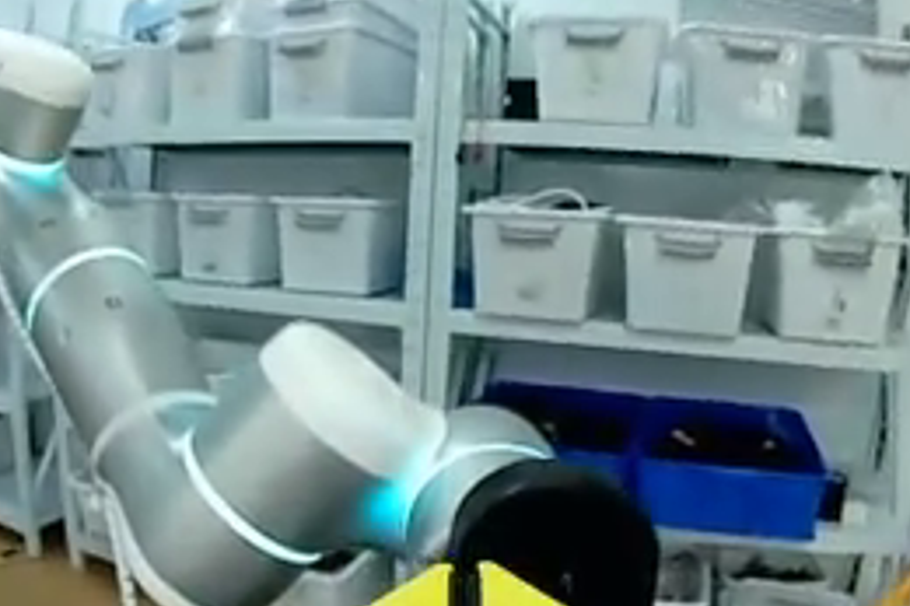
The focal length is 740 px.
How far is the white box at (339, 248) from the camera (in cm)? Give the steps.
Real size: about 22.5 cm
Endpoints: (339, 197), (339, 292)
Size in the image = 292 - 197 = 95 px
Depth = focal length * real size / size in the image = 740 * 22.5 / 95 = 175.3 cm
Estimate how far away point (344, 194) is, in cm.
211.3
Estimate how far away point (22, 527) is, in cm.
208.7
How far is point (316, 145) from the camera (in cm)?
215.8
